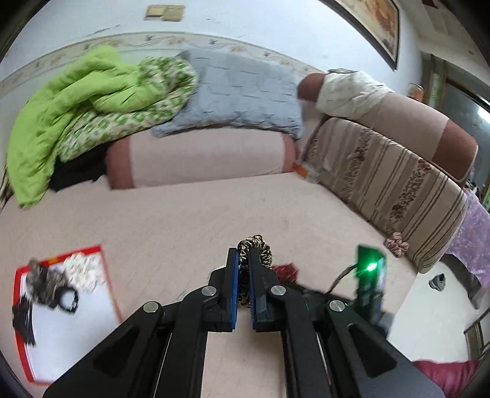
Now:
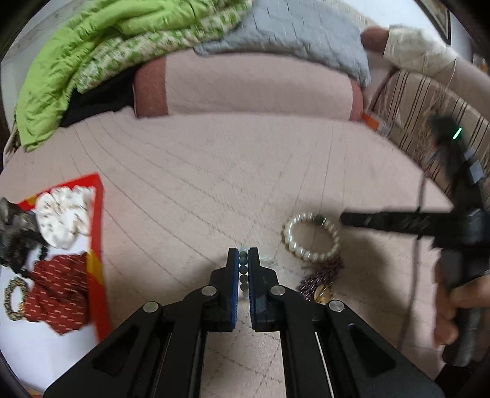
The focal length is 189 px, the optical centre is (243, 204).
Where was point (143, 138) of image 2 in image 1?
[120, 212]
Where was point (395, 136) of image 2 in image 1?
[324, 179]
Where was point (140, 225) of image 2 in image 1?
[133, 276]
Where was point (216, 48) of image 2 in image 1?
[167, 130]
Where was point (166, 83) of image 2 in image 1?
[132, 161]
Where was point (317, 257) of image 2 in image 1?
hidden
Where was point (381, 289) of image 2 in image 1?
hidden
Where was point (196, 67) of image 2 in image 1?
[153, 147]
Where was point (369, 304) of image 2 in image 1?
hidden
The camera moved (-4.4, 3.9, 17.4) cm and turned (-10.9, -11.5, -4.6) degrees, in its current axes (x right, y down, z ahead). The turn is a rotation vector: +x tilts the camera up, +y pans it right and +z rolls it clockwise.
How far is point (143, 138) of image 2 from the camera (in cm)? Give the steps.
Same point in image 1: (120, 212)
Lens distortion: too large to triangulate
Depth by eye: about 31.8 cm
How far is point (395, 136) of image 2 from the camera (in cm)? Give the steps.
Same point in image 1: (324, 179)
Lens distortion: too large to triangulate
Depth by eye: about 51.0 cm
